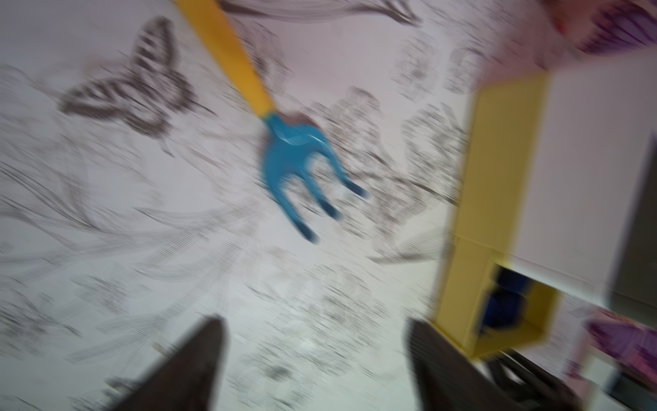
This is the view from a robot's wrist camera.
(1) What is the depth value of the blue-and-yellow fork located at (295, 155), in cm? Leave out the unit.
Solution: 21.4
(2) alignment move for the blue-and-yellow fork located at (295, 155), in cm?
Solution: 2.1 left, 2.7 up
